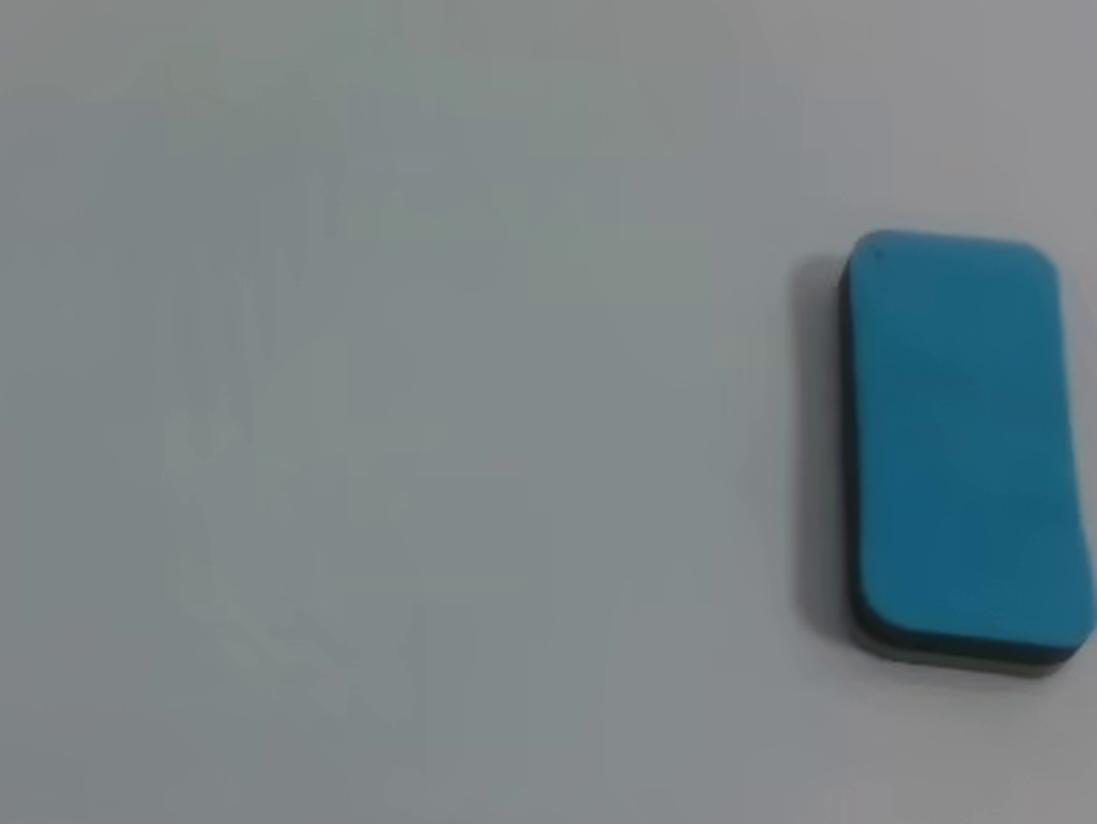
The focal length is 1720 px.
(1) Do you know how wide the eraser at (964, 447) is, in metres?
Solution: 0.052 metres.
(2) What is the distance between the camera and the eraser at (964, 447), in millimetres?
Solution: 411 millimetres.
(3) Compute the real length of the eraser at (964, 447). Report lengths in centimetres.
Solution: 10.9 centimetres.
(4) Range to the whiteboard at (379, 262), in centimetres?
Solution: 46.0 centimetres.
